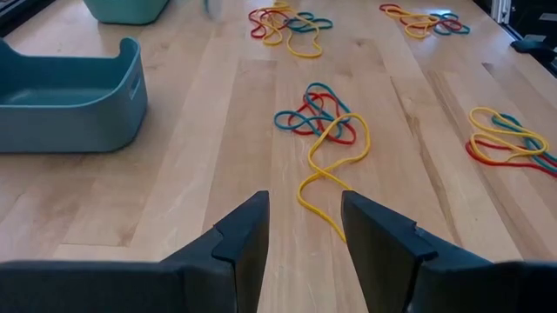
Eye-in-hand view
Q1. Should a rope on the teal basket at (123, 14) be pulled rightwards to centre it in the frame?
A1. yes

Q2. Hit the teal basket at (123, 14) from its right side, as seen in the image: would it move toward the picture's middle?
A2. no

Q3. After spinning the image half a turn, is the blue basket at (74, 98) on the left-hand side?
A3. no

